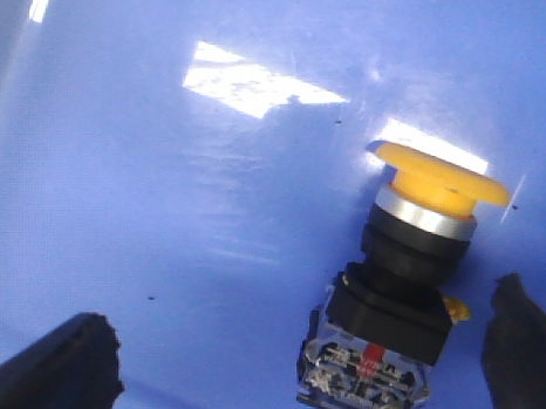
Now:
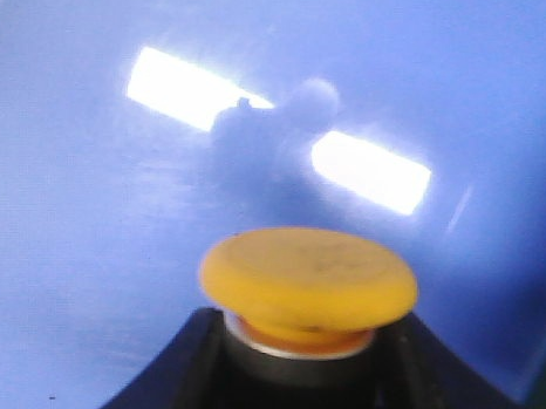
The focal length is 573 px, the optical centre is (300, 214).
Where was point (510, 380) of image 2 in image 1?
out of view
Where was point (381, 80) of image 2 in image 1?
out of view
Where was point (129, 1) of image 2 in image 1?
out of view
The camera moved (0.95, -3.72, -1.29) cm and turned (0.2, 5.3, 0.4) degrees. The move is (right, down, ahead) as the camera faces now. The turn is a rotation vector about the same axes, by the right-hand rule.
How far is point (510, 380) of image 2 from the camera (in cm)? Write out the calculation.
Same point in image 1: out of view, so can't triangulate
Estimated depth: about 20.4 cm
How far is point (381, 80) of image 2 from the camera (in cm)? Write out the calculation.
Same point in image 1: out of view, so can't triangulate
Estimated depth: about 18.8 cm
